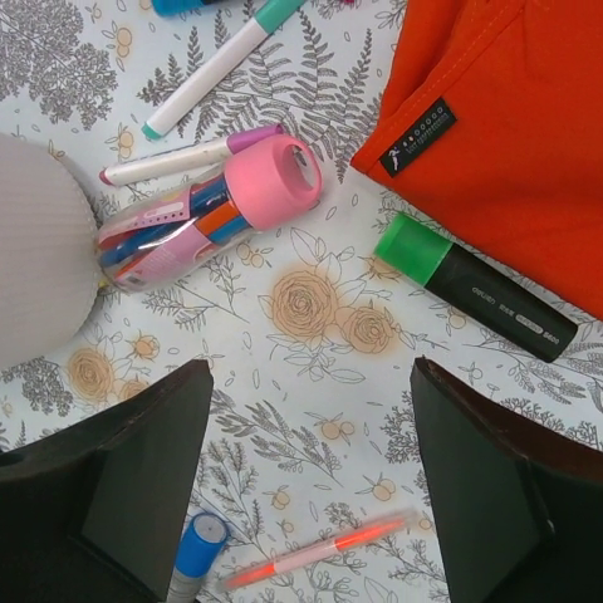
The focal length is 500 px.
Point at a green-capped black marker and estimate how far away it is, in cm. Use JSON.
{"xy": [435, 263], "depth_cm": 24.5}
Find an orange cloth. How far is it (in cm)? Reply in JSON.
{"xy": [572, 170], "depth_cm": 20.3}
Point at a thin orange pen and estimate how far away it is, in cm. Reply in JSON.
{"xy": [380, 528], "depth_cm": 29.3}
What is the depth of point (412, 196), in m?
0.236
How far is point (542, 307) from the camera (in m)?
0.238
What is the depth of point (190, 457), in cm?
12.7
